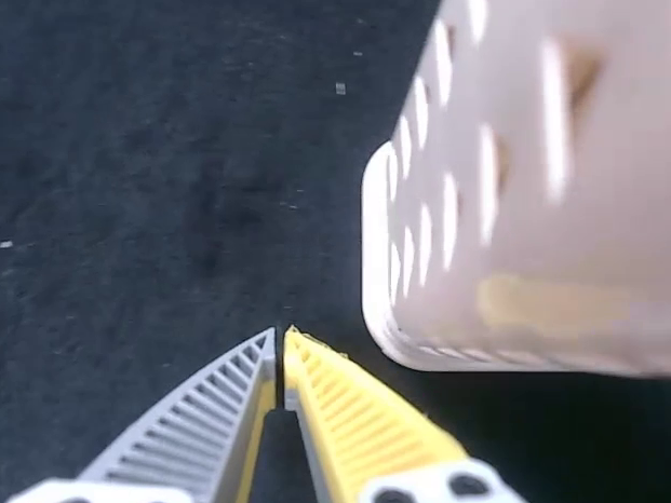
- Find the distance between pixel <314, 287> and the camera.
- 152 mm.
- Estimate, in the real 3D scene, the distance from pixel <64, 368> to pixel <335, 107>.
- 116 mm.
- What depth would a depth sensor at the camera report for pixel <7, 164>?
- 153 mm.
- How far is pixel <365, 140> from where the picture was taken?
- 157 mm.
